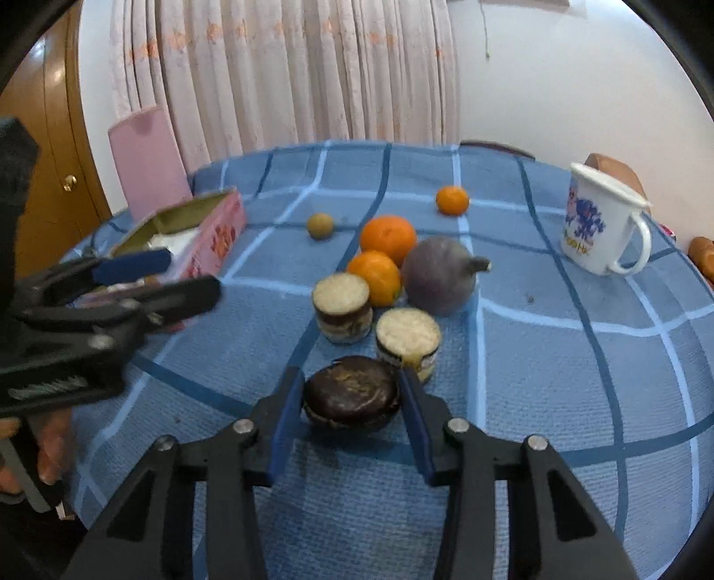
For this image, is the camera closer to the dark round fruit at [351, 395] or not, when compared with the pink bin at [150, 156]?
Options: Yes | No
Yes
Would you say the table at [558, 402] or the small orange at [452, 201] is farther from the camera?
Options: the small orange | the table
the small orange
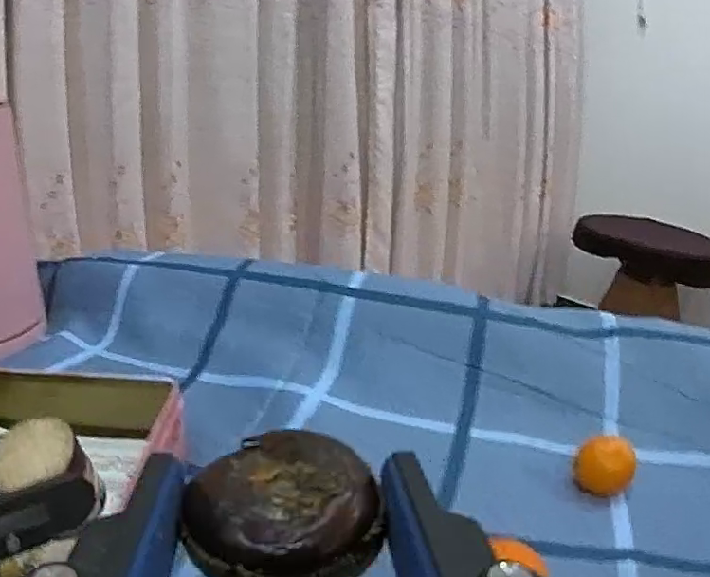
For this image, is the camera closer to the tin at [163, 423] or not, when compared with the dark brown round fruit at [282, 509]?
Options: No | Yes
No
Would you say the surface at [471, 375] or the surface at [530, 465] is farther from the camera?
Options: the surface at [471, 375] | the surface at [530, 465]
the surface at [471, 375]
